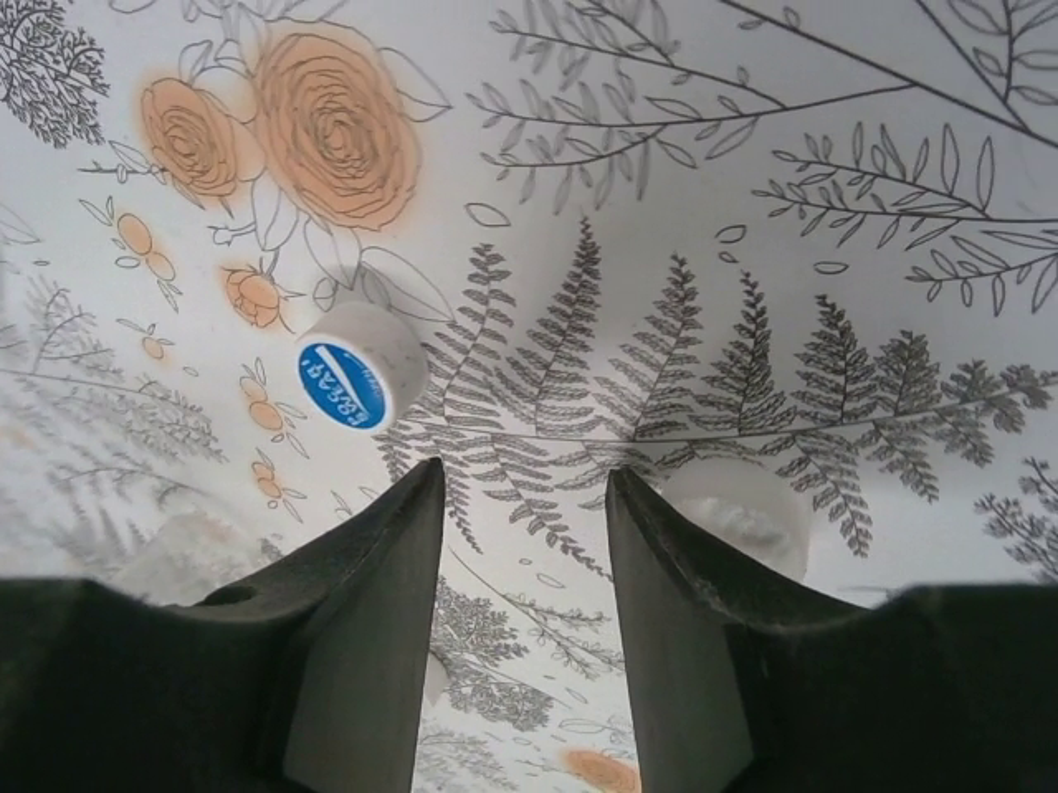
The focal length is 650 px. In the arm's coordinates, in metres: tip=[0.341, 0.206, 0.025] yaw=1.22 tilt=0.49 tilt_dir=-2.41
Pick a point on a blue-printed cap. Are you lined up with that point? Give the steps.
Blue-printed cap: at (351, 380)
Going straight down, the gripper lands at: (545, 447)
Gap right in the picture ≈ -0.042 m
Gap up in the picture ≈ 0.016 m
Picture right, in the arm's axes = (cos(yaw), sin(yaw)) = (cos(1.22), sin(1.22)) = (0.344, 0.939)
Picture up, in the arm's axes = (-sin(yaw), cos(yaw)) = (-0.939, 0.344)
Move = gap right × picture right + gap up × picture up = -0.042 × (0.344, 0.939) + 0.016 × (-0.939, 0.344) = (-0.029, -0.034) m
Target = tip + move = (0.341, 0.206) + (-0.029, -0.034) = (0.312, 0.172) m
Length of the move = √((-0.029)² + (-0.034)²) = 0.045 m
Lined up (within 0.02 m)? 0.045 ≥ 0.02, so no
